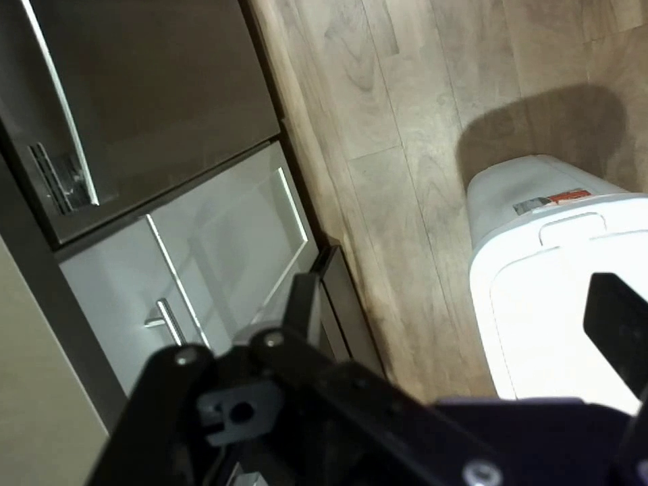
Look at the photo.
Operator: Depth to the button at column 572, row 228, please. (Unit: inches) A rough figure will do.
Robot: 26 inches
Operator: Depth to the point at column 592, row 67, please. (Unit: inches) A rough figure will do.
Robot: 43 inches
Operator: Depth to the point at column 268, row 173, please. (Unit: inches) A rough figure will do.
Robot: 42 inches
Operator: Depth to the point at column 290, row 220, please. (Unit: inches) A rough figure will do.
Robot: 44 inches
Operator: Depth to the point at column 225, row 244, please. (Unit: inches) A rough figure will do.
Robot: 32 inches
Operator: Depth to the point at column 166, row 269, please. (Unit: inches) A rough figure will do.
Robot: 25 inches
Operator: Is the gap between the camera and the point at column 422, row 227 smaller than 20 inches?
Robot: nope
